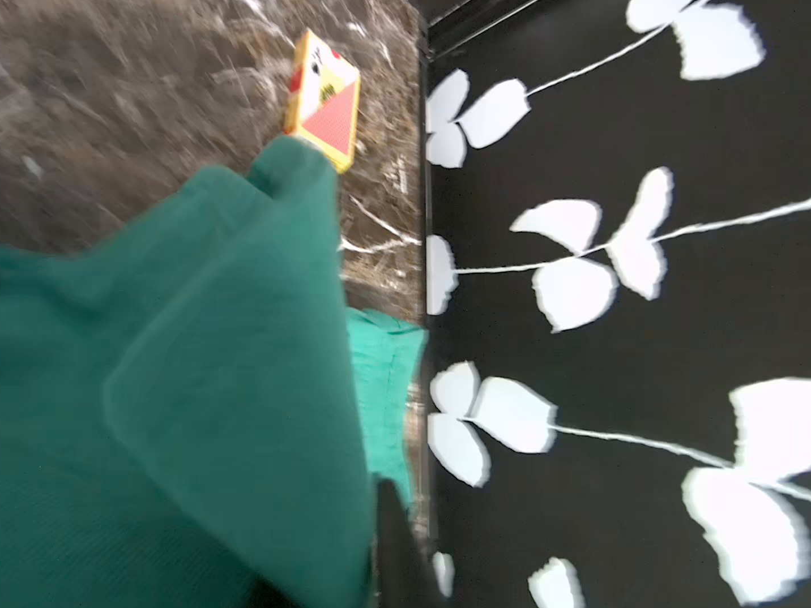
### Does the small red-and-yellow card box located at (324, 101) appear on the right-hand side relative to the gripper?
no

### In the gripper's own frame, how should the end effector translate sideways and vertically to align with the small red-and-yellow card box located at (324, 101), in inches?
The gripper should go 1.1 in to the left and 2.7 in up.

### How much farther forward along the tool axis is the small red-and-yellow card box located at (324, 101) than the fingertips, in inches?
Estimated 12.4 in.

